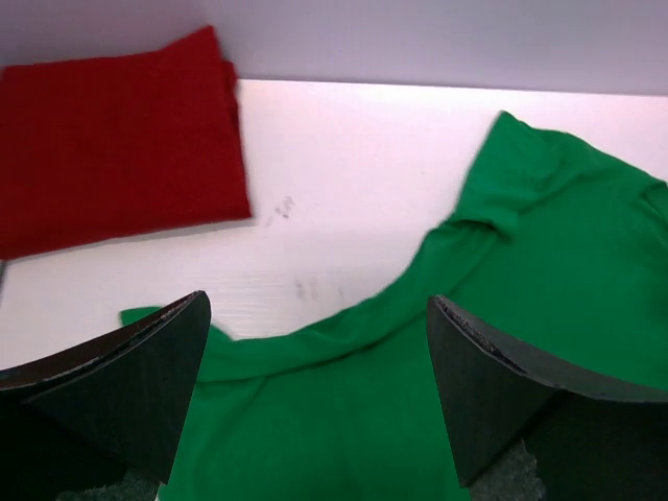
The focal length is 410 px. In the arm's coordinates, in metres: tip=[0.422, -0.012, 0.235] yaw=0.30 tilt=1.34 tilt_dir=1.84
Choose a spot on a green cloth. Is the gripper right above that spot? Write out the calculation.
Green cloth: pixel (550, 247)
Spot straight below the gripper: (298, 386)
Error right in the image ≈ 0.258 m
Error up in the image ≈ 0.146 m
Image right, in the arm's axes = (cos(yaw), sin(yaw)) = (cos(0.30), sin(0.30)) = (0.955, 0.296)
Image up, in the arm's axes = (-sin(yaw), cos(yaw)) = (-0.296, 0.955)
Move = error right × image right + error up × image up = 0.258 × (0.955, 0.296) + 0.146 × (-0.296, 0.955) = (0.203, 0.216) m
Goal = tip + move = (0.422, -0.012) + (0.203, 0.216) = (0.625, 0.204) m
Distance to move = √(0.203² + 0.216²) = 0.296 m
Lined up (within 0.02 m)? 0.296 ≥ 0.02, so no
